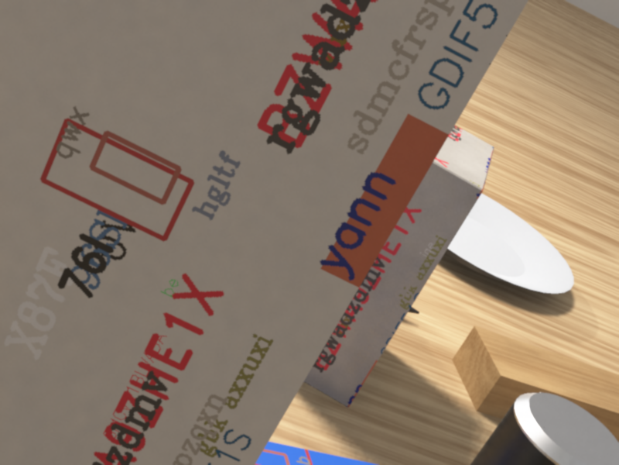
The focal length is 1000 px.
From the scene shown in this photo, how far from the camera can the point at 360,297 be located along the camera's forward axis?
57.6cm

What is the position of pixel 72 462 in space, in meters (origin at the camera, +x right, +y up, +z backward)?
(-0.059, -0.057, -0.247)

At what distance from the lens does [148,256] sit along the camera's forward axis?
8.78 inches

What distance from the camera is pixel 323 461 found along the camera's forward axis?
48.0cm

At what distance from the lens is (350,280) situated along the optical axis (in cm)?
22.1

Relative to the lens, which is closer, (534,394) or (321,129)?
(321,129)

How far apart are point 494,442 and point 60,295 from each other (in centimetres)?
23.7

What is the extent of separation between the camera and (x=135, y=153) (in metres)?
0.214

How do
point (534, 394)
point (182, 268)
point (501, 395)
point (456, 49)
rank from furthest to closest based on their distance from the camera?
1. point (501, 395)
2. point (534, 394)
3. point (182, 268)
4. point (456, 49)

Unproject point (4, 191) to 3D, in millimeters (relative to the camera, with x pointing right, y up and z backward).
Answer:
(-67, 9, -220)

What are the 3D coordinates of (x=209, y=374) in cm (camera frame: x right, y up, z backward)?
(-2.3, -3.3, -23.4)

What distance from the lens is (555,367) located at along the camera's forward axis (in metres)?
0.713

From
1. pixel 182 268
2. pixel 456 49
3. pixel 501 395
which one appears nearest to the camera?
pixel 456 49

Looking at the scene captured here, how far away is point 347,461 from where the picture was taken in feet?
1.606

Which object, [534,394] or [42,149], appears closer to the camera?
[42,149]

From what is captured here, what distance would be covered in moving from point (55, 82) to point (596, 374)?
606 millimetres

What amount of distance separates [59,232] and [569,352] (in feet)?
2.226

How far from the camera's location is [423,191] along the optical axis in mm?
548

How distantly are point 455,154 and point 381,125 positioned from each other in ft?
1.224

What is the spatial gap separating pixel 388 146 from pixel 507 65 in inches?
67.73

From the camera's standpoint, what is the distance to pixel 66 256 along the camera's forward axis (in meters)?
0.225

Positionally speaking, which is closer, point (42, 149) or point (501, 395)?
point (42, 149)

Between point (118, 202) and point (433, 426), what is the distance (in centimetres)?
44.8
